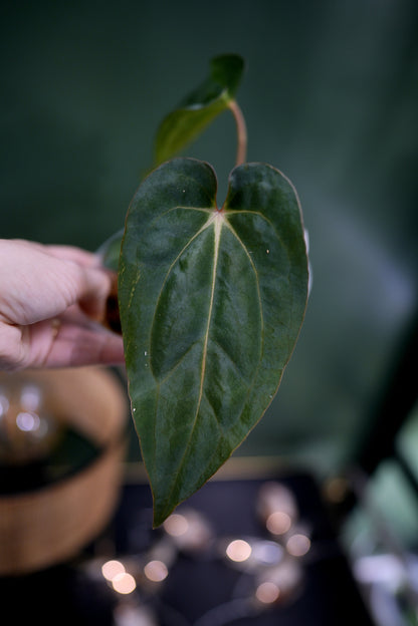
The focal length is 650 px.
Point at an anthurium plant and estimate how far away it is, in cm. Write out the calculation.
Position in the image: (206, 295)
Edge pixels: (158, 524), (230, 54)
Size in pixels = √((230 - 158)² + (524 - 54)²) = 475 px
Actual size ≈ 22.4 cm
Depth = focal length · actual size / size in pixels = 650 · 22.4 / 475 = 30.7 cm
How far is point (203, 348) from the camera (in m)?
0.308
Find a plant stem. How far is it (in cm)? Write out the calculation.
Position in the image: (239, 132)
Edge pixels: (235, 100), (242, 163)
Size in pixels = √((242 - 235)² + (163 - 100)²) = 63 px
Actual size ≈ 3.6 cm
Depth = focal length · actual size / size in pixels = 650 · 3.6 / 63 = 37.1 cm
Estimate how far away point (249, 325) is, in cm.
30.8
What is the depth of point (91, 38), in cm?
48.9
